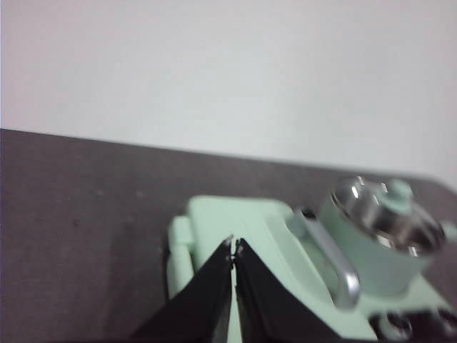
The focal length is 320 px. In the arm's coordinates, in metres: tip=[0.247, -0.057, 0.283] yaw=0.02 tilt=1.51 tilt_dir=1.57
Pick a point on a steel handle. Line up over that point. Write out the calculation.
Steel handle: at (303, 224)
Spot straight below the gripper: below the picture
Gap right in the picture ≈ 0.121 m
Gap up in the picture ≈ 0.250 m
Picture right, in the arm's axes = (cos(yaw), sin(yaw)) = (cos(0.02), sin(0.02)) = (1.000, 0.020)
Picture up, in the arm's axes = (-sin(yaw), cos(yaw)) = (-0.020, 1.000)
Move = gap right * picture right + gap up * picture up = 0.121 * (1.000, 0.020) + 0.250 * (-0.020, 1.000) = (0.116, 0.252) m
Goal = tip + move = (0.247, -0.057) + (0.116, 0.252) = (0.363, 0.195) m
Length of the move = sqrt(0.116^2 + 0.252^2) = 0.277 m
Lined up before moving (within 0.02 m)? 0.277 >= 0.02, so no
